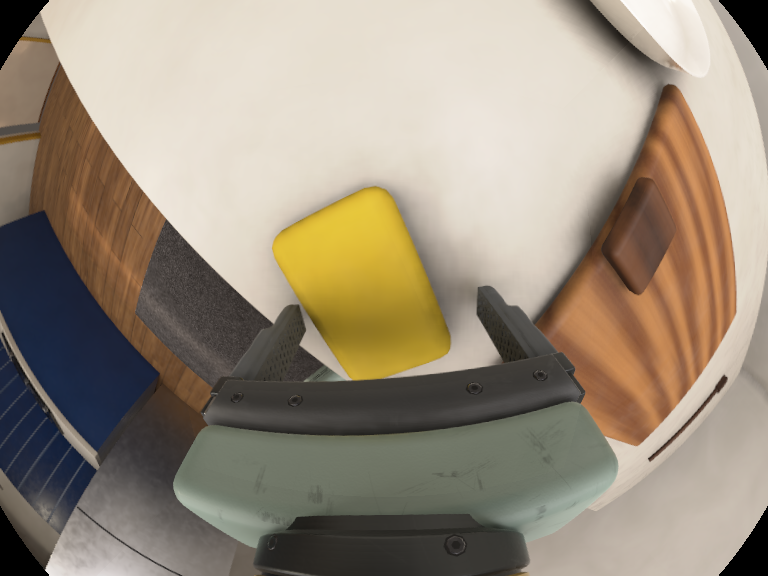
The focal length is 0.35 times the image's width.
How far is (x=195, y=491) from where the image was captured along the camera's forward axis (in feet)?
0.124

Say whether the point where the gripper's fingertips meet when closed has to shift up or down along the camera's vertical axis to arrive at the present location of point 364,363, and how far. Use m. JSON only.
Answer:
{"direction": "down", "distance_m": 0.036}

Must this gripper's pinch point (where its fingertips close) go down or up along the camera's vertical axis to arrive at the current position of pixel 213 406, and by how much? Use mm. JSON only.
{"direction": "down", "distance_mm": 24}

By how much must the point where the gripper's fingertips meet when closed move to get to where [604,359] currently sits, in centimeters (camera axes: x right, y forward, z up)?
(19.6, 1.3, -5.1)

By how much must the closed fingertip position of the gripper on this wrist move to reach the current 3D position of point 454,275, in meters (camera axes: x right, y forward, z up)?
(0.043, 0.008, 0.022)

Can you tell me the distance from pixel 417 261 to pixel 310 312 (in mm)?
70

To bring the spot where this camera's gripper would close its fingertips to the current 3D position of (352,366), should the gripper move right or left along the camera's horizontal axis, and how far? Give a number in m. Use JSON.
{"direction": "left", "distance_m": 0.024}

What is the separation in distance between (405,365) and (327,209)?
0.353 feet

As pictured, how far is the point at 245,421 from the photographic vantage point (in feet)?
0.200

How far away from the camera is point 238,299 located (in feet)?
3.785

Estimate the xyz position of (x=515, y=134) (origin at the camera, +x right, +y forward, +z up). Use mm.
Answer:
(82, 133, 96)

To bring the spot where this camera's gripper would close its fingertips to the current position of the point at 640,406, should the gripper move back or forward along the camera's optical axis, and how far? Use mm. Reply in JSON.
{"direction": "forward", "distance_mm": 52}

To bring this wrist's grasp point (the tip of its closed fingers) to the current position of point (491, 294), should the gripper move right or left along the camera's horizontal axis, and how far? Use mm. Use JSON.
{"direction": "right", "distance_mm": 58}

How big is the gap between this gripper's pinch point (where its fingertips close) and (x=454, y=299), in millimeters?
48

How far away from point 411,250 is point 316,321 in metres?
0.071

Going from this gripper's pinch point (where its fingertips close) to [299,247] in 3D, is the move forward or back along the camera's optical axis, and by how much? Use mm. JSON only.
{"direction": "back", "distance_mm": 25}

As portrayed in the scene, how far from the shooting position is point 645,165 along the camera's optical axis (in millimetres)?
115

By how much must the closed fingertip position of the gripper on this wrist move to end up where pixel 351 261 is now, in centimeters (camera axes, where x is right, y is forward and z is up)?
(-2.0, -2.2, 2.8)

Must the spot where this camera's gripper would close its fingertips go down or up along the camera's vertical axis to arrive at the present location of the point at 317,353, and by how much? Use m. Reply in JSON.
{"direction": "down", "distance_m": 0.037}

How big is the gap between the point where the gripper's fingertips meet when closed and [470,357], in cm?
8.4
